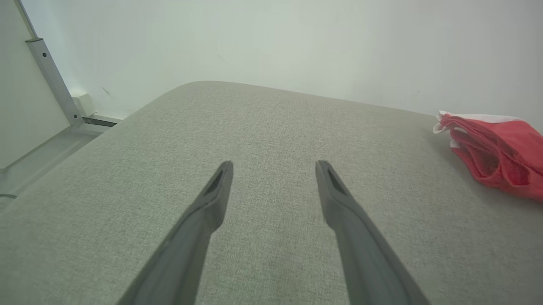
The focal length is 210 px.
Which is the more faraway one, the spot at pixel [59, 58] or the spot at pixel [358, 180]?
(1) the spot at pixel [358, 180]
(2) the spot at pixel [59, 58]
(2)

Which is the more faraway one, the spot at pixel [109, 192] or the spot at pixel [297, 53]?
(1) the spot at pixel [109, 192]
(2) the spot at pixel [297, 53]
(2)

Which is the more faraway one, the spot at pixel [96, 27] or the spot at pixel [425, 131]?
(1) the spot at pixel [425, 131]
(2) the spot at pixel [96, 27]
(2)

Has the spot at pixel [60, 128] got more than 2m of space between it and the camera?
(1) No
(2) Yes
(1)

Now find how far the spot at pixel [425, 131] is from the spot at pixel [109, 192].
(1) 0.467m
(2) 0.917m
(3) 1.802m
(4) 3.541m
(1)

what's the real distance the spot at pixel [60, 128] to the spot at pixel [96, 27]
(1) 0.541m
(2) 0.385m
(2)

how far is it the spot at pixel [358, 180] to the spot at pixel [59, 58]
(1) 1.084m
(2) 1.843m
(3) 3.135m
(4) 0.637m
(1)

